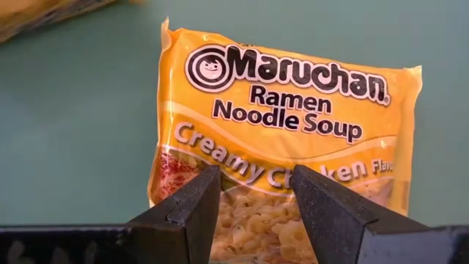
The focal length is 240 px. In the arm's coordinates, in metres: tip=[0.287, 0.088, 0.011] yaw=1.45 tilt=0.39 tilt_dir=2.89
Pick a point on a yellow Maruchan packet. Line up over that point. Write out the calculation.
Yellow Maruchan packet: pixel (294, 110)
Going straight down, the gripper lands at: (258, 175)
Error right in the picture ~ 0.014 m
Error up in the picture ~ 0.029 m
Picture right, in the arm's axes = (cos(yaw), sin(yaw)) = (cos(1.45), sin(1.45)) = (0.121, 0.993)
Picture up, in the arm's axes = (-sin(yaw), cos(yaw)) = (-0.993, 0.121)
Move = error right * picture right + error up * picture up = 0.014 * (0.121, 0.993) + 0.029 * (-0.993, 0.121) = (-0.027, 0.017) m
Target = tip + move = (0.287, 0.088) + (-0.027, 0.017) = (0.260, 0.105) m
Distance to move = sqrt((-0.027)**2 + 0.017**2) = 0.032 m
Lined up before moving (within 0.02 m)? 0.032 >= 0.02, so no
